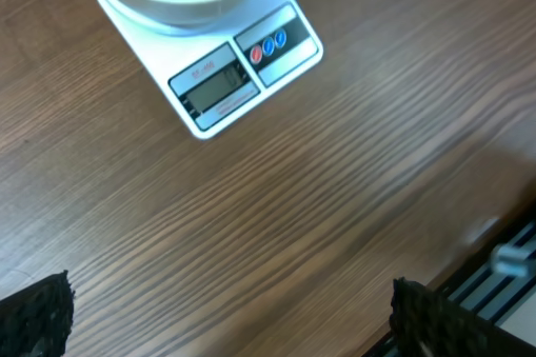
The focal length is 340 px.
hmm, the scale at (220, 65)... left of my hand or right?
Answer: left
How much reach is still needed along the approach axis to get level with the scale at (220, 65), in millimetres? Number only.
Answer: 247
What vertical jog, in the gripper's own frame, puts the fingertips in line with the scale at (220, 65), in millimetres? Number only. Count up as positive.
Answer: 24
